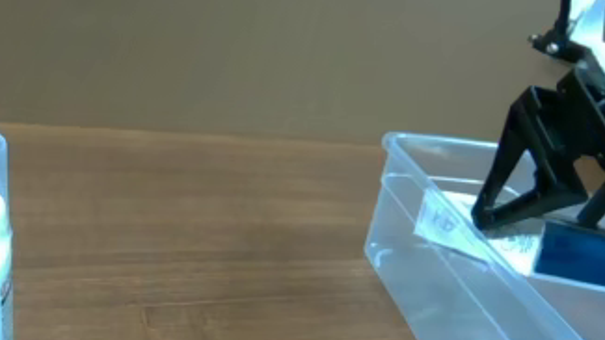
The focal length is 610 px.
Please give distance of the spot at pixel 343,175 from the spot at pixel 94,108. In mm, please. Roughly is fine. Answer: Around 257 millimeters
Please compute the straight-line distance between the spot at pixel 129,134 and the spot at pixel 330,45. In mm, please. Roughly is fine. Answer: Around 225 millimeters
When you look at this photo, can you tell me which of the two, the spot at pixel 162,73 or the spot at pixel 270,253, is positioned farther away from the camera that took it? Answer: The spot at pixel 162,73
What's the depth of the spot at pixel 330,45 in this frame? In mm, please. Roughly is fine. Answer: Around 636 millimeters
Does the spot at pixel 343,175 or the spot at pixel 161,229 sit farther from the camera? Answer: The spot at pixel 343,175
Checking: how far is the spot at pixel 94,108 from my camera right now? In mm, please. Roughly is fine. Answer: Around 580 millimeters
distance camera the spot at pixel 129,134
In mm, please. Roughly is fine. Answer: Around 591 millimeters
